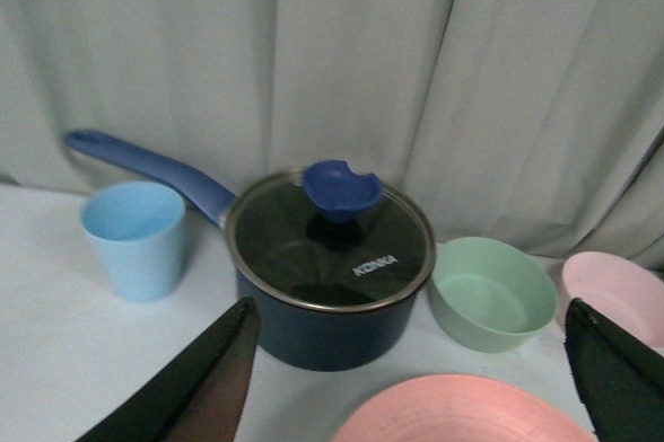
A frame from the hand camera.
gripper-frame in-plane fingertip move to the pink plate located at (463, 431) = Right by 6.7 cm; down by 23.7 cm.
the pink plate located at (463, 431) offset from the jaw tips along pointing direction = 12.5 cm.
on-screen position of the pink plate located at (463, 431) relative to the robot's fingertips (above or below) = Below.
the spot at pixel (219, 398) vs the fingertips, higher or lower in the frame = Lower.
